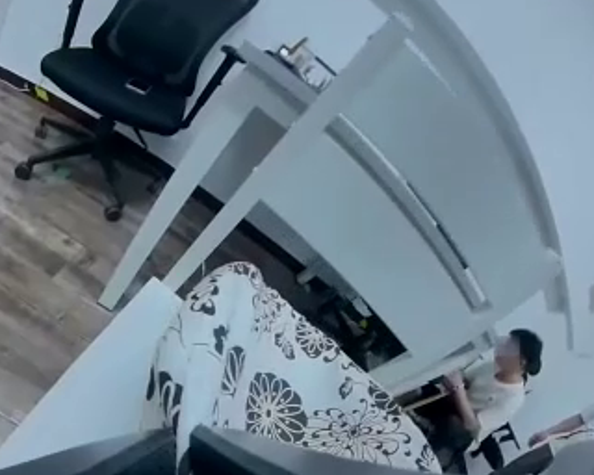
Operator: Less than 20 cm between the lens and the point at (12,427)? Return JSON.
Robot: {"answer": false}
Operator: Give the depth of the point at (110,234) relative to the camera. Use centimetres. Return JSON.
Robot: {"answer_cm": 85.7}
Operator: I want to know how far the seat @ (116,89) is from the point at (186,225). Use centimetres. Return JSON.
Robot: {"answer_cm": 67.3}
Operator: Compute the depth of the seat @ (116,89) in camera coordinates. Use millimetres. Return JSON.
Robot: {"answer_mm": 735}
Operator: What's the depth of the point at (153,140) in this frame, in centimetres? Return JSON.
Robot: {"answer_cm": 130.3}
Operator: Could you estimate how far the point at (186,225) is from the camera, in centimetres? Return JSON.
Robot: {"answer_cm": 125.3}
